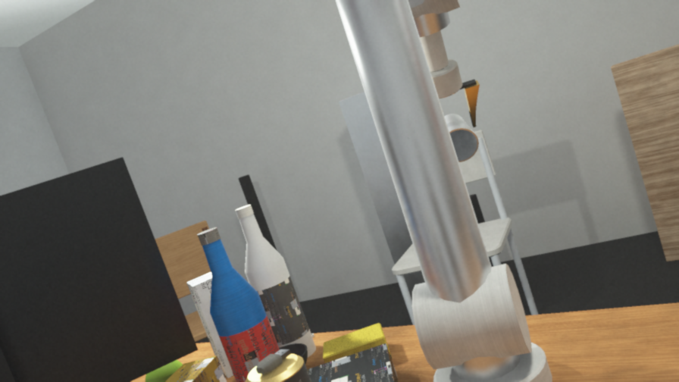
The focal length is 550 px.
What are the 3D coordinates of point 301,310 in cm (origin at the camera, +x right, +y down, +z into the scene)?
(-7.2, 22.5, 103.6)

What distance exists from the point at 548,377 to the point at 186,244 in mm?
2161

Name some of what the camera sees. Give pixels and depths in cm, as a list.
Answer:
- cup (461, 137): 111.3 cm
- bottle (273, 286): 100.1 cm
- plug (272, 361): 46.4 cm

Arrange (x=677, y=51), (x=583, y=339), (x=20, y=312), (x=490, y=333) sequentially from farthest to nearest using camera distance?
(x=677, y=51) → (x=20, y=312) → (x=583, y=339) → (x=490, y=333)

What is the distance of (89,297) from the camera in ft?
3.105

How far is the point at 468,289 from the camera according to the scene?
652 mm

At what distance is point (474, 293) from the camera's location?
25.65 inches

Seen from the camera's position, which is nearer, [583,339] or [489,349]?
[489,349]

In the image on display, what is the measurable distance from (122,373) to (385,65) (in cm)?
71.1

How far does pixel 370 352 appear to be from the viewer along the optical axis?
0.822 metres

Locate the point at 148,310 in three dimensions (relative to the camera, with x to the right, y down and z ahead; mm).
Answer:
(-341, 213, 982)

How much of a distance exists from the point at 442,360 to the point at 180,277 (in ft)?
6.932

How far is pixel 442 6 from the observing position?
91.0cm

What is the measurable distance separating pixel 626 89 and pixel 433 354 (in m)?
2.150

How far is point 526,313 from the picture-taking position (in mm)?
2462

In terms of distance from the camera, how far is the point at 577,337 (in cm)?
76.0

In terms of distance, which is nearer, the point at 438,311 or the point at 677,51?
the point at 438,311

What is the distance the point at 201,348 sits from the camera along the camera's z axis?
4.275 feet
